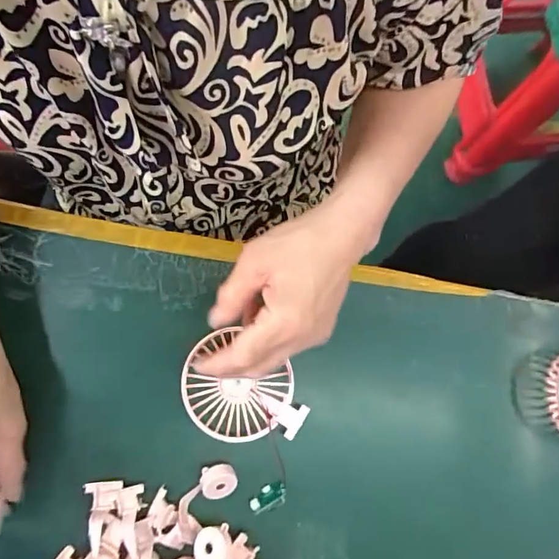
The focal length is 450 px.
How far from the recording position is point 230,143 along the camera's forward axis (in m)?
0.30

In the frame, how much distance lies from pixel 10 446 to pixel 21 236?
0.596 feet

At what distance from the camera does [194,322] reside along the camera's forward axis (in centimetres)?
40.1

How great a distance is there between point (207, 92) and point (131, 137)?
5.7 centimetres

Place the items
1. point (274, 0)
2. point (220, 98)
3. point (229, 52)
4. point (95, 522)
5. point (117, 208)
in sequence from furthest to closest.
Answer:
point (117, 208), point (95, 522), point (220, 98), point (229, 52), point (274, 0)

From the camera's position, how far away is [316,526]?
0.37 metres

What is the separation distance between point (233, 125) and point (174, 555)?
0.33 metres

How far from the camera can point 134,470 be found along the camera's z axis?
0.37 m

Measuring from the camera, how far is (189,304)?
0.40 m

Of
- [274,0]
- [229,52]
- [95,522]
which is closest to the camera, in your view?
[274,0]

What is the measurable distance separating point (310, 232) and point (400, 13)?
132mm

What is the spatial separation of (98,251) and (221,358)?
182 millimetres

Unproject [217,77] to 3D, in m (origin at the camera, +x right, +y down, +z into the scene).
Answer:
(-0.035, -0.114, 0.254)

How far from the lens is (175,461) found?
0.37 metres

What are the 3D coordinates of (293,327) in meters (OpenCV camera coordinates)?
(0.009, 0.030, 0.284)

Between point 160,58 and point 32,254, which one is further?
point 32,254

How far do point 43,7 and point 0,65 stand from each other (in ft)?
0.18

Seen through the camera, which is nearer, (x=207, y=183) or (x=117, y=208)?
(x=207, y=183)

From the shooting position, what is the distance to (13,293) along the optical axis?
1.280 feet

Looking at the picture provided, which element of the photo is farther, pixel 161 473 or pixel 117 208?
pixel 117 208

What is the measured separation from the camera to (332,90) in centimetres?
28.2

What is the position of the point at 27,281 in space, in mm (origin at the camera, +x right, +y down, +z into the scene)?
(-225, 2, 394)

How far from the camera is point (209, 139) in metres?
0.30
